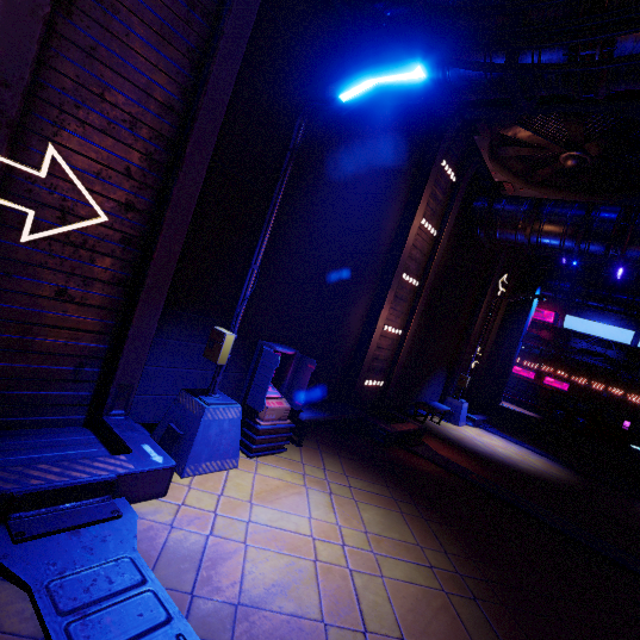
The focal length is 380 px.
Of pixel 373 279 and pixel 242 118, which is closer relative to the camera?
pixel 242 118

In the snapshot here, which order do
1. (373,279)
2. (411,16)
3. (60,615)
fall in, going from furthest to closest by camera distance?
(373,279)
(411,16)
(60,615)

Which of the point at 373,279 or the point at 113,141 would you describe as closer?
the point at 113,141

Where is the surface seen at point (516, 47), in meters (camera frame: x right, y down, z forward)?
(2.55, -3.53, 4.95)

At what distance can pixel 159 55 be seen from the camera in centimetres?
498

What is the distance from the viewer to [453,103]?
7.64m

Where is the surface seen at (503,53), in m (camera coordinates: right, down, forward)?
(2.80, -4.06, 5.83)

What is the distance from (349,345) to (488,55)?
6.92 m

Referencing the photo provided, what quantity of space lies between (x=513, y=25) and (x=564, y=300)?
31523 mm

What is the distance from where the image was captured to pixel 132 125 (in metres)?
4.97

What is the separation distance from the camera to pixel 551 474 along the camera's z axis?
12925 mm

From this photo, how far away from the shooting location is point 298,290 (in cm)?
843

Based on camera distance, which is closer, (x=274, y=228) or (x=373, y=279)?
(x=274, y=228)

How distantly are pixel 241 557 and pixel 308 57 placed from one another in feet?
25.7

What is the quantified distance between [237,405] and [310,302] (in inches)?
135

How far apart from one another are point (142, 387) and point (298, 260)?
154 inches

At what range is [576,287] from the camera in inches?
1201

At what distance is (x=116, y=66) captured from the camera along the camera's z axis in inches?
184

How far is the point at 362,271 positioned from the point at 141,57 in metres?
6.52

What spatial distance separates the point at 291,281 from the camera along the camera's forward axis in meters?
8.18

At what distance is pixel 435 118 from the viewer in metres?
10.6

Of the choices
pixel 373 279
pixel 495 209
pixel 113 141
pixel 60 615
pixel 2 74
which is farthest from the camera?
pixel 495 209

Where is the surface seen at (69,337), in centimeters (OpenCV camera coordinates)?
(-331, 24, 509)
